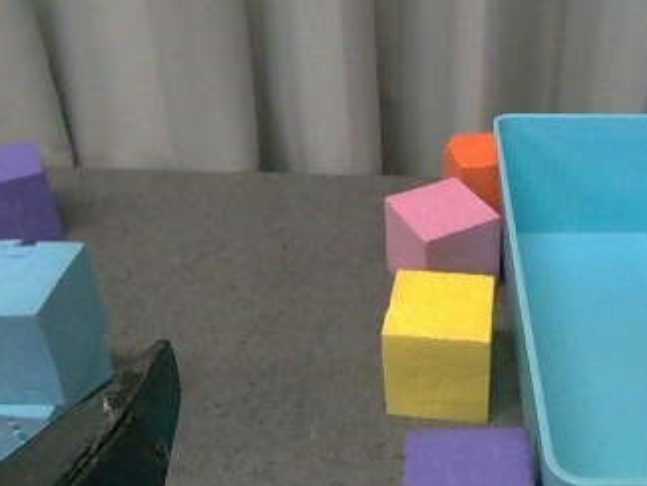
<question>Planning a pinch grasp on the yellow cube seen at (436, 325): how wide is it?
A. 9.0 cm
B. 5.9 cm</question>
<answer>B</answer>
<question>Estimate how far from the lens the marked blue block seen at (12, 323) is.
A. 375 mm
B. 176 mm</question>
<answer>A</answer>
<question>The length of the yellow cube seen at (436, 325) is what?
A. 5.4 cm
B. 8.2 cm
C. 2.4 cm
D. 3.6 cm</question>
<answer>B</answer>
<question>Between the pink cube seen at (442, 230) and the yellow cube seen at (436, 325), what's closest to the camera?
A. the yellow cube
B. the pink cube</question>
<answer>A</answer>
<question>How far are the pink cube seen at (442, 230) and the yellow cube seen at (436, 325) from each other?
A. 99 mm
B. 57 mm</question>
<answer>A</answer>
